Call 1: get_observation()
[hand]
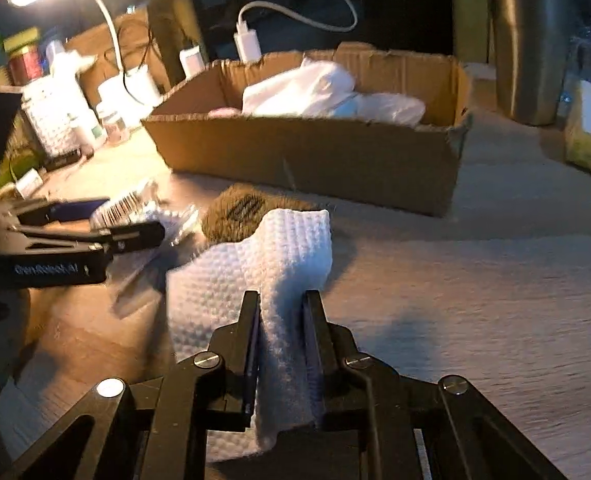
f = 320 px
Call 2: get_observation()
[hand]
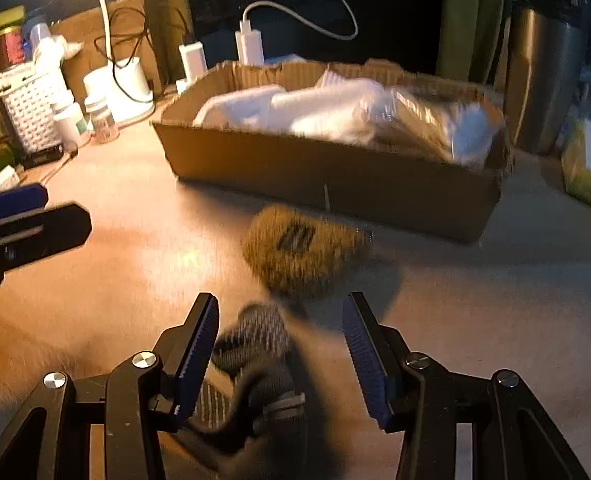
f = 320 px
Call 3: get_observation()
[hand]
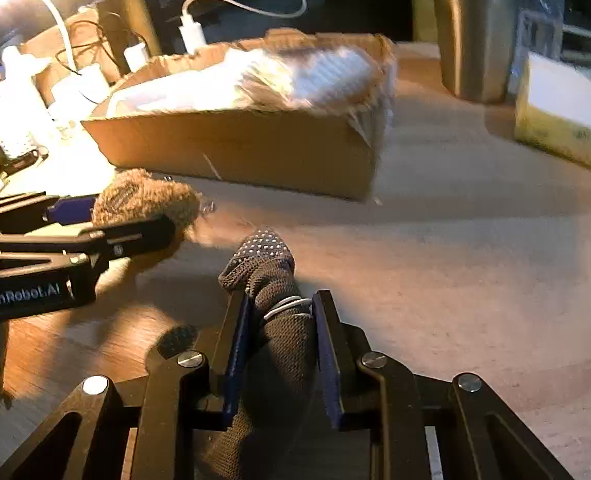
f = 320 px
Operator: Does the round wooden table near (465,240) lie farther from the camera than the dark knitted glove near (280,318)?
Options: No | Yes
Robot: Yes
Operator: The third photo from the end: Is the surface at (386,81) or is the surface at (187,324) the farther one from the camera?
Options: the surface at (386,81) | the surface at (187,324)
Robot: the surface at (386,81)
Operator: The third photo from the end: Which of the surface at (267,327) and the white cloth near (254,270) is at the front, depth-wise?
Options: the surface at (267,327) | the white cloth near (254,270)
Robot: the surface at (267,327)
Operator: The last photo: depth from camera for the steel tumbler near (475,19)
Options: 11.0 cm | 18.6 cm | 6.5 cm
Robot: 18.6 cm
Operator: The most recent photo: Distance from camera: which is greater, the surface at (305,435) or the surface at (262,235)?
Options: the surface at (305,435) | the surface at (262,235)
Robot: the surface at (262,235)
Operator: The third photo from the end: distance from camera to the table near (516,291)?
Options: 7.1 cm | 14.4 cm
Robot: 14.4 cm
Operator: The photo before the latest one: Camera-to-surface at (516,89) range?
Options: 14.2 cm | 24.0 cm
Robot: 24.0 cm
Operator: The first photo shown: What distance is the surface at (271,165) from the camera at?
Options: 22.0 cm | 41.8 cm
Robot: 22.0 cm
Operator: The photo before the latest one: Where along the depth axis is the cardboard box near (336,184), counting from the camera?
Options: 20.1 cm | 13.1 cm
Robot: 20.1 cm
